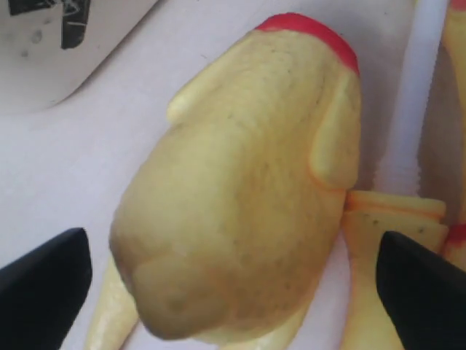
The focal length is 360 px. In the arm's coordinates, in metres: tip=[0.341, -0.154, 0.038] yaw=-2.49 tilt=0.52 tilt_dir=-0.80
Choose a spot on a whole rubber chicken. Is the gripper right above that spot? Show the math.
Whole rubber chicken: pixel (226, 226)
Going straight down, the gripper lands at: (237, 254)
Offset right in the picture: about -0.003 m
Offset up in the picture: about 0.010 m
Picture right, in the arm's axes = (cos(yaw), sin(yaw)) = (cos(-2.49), sin(-2.49)) = (-0.795, -0.606)
Picture up, in the arm's axes = (-sin(yaw), cos(yaw)) = (0.606, -0.795)
Move = offset right * picture right + offset up * picture up = -0.003 * (-0.795, -0.606) + 0.010 * (0.606, -0.795) = (0.008, -0.006) m
Goal = tip + move = (0.341, -0.154) + (0.008, -0.006) = (0.349, -0.160) m
Distance to move = sqrt(0.008^2 + (-0.006)^2) = 0.010 m
Lined up (within 0.02 m)? 0.010 < 0.02, so yes
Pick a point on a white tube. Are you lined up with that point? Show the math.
White tube: pixel (397, 173)
Going straight down, the gripper lands at: (237, 254)
Offset right in the picture: about 0.064 m
Offset up in the picture: about 0.030 m
Picture right, in the arm's axes = (cos(yaw), sin(yaw)) = (cos(-2.49), sin(-2.49)) = (-0.795, -0.606)
Picture up, in the arm's axes = (-sin(yaw), cos(yaw)) = (0.606, -0.795)
Move = offset right * picture right + offset up * picture up = 0.064 * (-0.795, -0.606) + 0.030 * (0.606, -0.795) = (-0.033, -0.063) m
Goal = tip + move = (0.341, -0.154) + (-0.033, -0.063) = (0.308, -0.217) m
Distance to move = sqrt((-0.033)^2 + (-0.063)^2) = 0.071 m
Lined up (within 0.02 m)? 0.071 >= 0.02, so no
